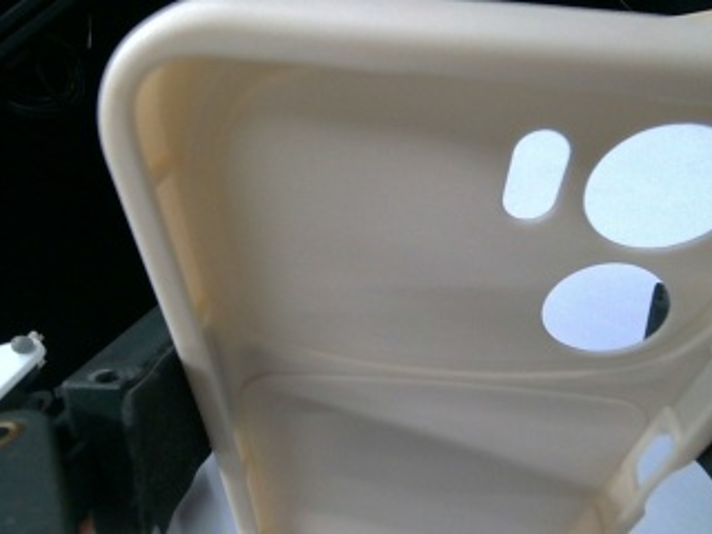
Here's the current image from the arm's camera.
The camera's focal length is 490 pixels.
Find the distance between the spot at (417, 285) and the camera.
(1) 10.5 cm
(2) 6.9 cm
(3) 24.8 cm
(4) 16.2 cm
(2)
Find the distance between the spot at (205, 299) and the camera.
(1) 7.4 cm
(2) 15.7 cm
(1)
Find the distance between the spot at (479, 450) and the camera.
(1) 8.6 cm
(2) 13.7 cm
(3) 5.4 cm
(1)
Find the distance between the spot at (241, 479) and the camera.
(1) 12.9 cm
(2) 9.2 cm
(2)
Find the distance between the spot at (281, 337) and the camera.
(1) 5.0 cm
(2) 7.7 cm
(2)
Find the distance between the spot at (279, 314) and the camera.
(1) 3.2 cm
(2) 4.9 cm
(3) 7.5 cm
(3)
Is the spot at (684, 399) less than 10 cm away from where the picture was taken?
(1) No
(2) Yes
(2)
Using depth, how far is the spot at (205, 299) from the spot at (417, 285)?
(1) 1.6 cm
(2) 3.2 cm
(2)
